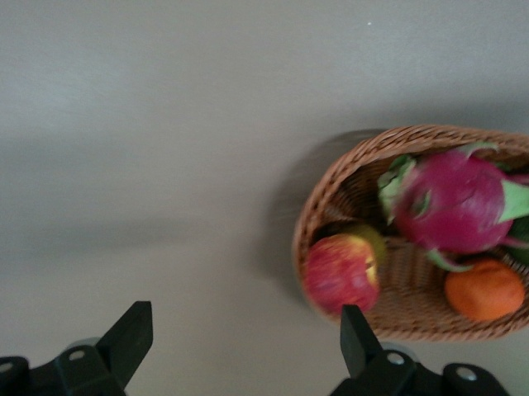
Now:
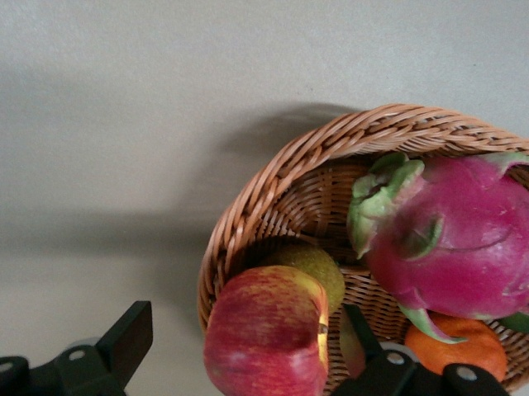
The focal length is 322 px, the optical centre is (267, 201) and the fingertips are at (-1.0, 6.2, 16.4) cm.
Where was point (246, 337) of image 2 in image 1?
[326, 270]
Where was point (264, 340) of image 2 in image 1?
[335, 269]
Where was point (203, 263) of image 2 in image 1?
[295, 239]
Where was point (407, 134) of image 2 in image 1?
[404, 144]
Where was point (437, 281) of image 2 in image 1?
[436, 229]
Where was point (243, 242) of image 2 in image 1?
[315, 225]
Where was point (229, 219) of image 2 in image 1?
[304, 212]
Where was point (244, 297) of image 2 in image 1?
[321, 251]
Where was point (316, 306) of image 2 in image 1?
[362, 250]
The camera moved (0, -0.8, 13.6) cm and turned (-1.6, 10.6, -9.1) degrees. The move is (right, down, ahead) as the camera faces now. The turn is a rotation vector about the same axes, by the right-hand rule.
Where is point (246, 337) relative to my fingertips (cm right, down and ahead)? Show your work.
In image 1: (326, 270)
Lens distortion: small
Corrected for the turn = (326, 270) rotated by (1.6, -10.6, 9.1) degrees = (255, 263)
Disparity in y = 263 - 337 = -74 px
Pixels from centre = 263 - 201 = 62 px
Depth = (focal length * move down - pixels from centre * move ahead) / disparity = (322 * (-0.8) - 62 * 13.6) / (-74) = (-257.6 - 843.2) / (-74) = -1100.8 / (-74) = 14.9 cm
Right of the camera = (x - centre x) * depth / focal length = (246 - 267) * 14.9 / 322 = -1.0 cm
Down from the camera = (y - centre y) * depth / focal length = (337 - 201) * 14.9 / 322 = 6.3 cm
From the fingertips = (right, down, depth) - fingertips = (-1.0, 6.3, 14.9) - (-1.0, 6.2, 16.4) = (0.0, 0.1, -1.5) cm
Between the fingers? yes
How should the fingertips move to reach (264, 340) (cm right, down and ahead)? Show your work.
In image 1: (335, 269)
Lens distortion: small
Corrected for the turn = (335, 269) rotated by (1.6, -10.6, 9.1) degrees = (264, 263)
Disparity in y = 263 - 340 = -77 px
Pixels from centre = 263 - 201 = 62 px
Depth = (focal length * move down - pixels from centre * move ahead) / disparity = (322 * (-0.8) - 62 * 13.6) / (-77) = (-257.6 - 843.2) / (-77) = -1100.8 / (-77) = 14.3 cm
Right of the camera = (x - centre x) * depth / focal length = (264 - 267) * 14.3 / 322 = -0.1 cm
Down from the camera = (y - centre y) * depth / focal length = (340 - 201) * 14.3 / 322 = 6.2 cm
From the fingertips = (right, down, depth) - fingertips = (-0.1, 6.2, 14.3) - (-1.0, 6.2, 16.4) = (0.9, 0.0, -2.1) cm
Between the fingers? yes
